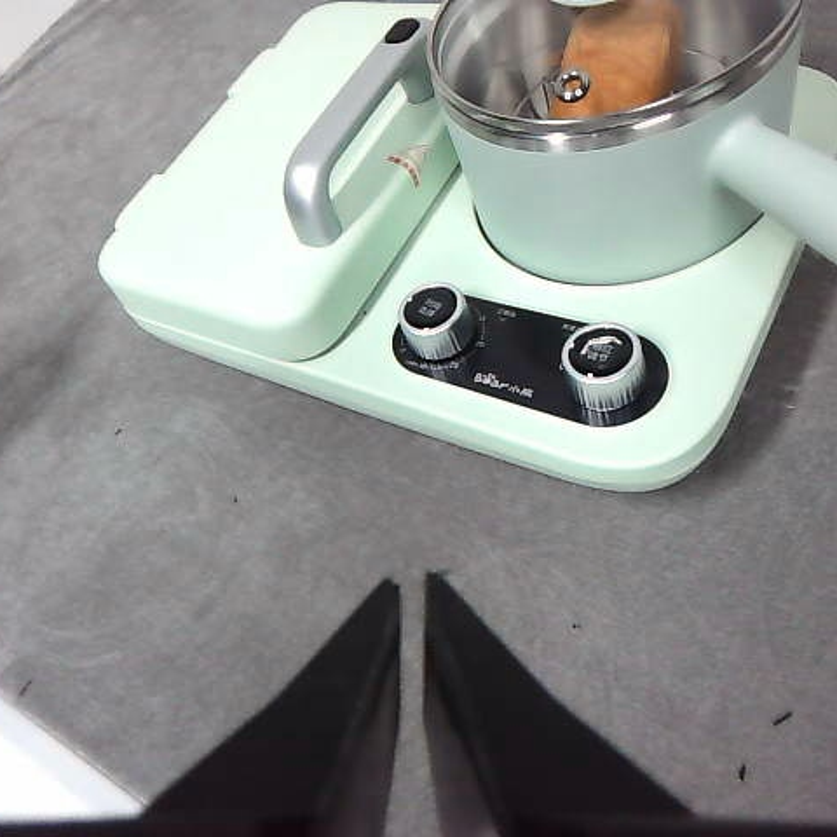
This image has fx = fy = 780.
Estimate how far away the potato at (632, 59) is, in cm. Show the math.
Actual span ≈ 4.9 cm
Opposite edges: (562, 59), (679, 59)
Span in pixels = 679 − 562 = 117 px
Distance from the camera = focal length × actual span ÷ span in pixels = 780 × 4.9 ÷ 117 = 32.7 cm
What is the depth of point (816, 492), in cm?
34.3
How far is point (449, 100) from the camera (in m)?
0.332
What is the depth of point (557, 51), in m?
0.356
